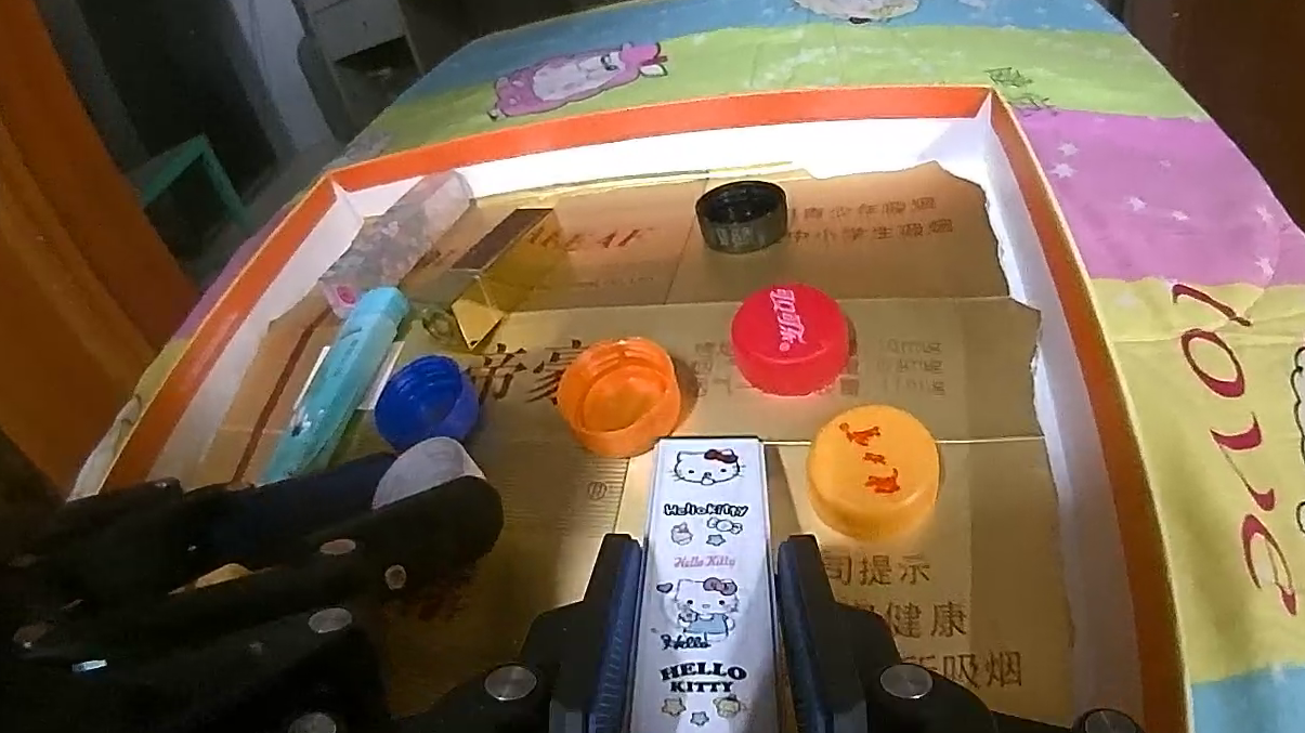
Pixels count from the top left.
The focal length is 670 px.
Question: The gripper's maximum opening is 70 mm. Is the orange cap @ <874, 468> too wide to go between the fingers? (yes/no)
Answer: no

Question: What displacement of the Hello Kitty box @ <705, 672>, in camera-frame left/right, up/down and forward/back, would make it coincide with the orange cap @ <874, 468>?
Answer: right 35 mm, up 30 mm, forward 34 mm

